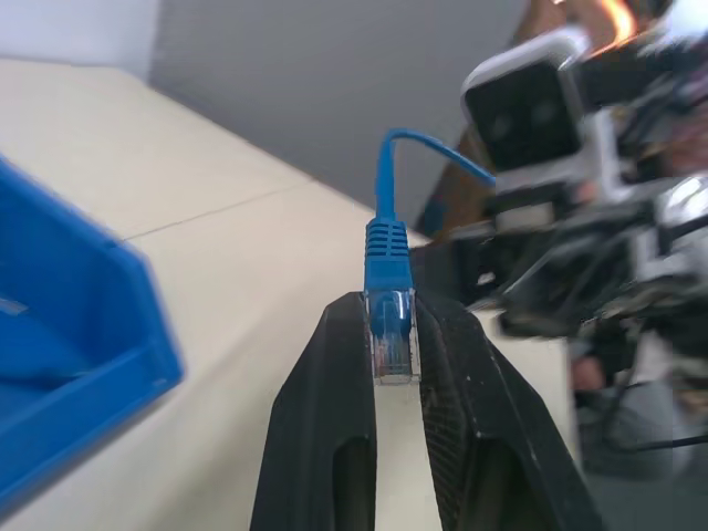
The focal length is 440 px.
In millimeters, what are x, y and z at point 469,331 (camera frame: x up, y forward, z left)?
(-11, 76, -20)

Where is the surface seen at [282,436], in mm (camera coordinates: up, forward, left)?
(-24, 61, 10)

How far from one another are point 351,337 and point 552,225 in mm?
109

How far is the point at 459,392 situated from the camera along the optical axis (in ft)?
0.210

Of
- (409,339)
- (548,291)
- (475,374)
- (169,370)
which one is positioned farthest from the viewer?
(169,370)

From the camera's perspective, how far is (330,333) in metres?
0.077

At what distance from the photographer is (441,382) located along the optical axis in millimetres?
71

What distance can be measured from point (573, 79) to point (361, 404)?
14.6 centimetres

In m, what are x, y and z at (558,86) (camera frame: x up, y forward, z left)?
(0.065, 0.155, -0.073)

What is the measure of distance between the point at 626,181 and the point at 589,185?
0.141 ft

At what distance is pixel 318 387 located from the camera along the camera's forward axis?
0.065 meters

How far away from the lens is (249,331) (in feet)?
1.079

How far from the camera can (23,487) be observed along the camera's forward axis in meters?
0.154

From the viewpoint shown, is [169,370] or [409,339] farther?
[169,370]

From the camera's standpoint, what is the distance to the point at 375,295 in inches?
3.96

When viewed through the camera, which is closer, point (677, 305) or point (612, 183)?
point (612, 183)

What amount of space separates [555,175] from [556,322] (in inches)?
2.29

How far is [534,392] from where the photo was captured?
68 millimetres

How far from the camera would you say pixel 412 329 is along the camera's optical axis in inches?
3.70

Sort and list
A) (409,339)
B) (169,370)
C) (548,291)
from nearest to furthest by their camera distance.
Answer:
(409,339) < (548,291) < (169,370)

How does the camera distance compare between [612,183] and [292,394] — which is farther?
[612,183]

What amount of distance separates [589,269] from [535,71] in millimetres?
74

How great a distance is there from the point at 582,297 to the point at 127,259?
7.65 inches
